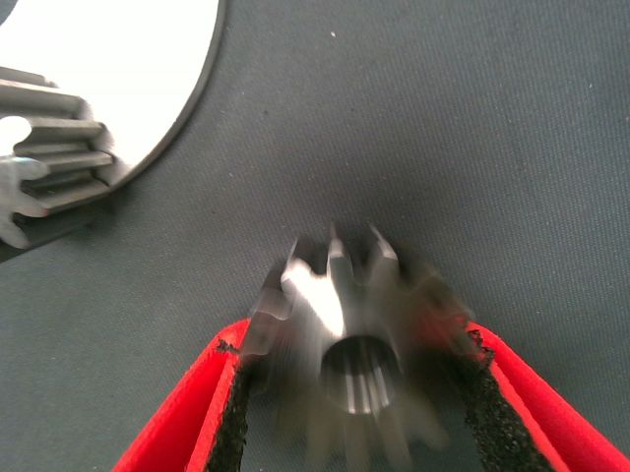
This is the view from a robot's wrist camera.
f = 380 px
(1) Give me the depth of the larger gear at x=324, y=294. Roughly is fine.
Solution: 7cm
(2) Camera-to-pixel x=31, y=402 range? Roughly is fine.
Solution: 12cm
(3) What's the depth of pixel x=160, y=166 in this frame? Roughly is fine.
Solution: 10cm
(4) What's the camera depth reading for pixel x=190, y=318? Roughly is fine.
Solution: 11cm
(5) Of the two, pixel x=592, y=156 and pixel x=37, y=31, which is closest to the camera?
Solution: pixel x=37, y=31
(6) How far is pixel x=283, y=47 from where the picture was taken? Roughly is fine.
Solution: 9cm
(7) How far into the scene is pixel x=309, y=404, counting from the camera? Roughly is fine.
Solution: 8cm
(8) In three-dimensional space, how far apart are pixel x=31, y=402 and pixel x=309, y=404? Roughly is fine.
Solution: 10cm
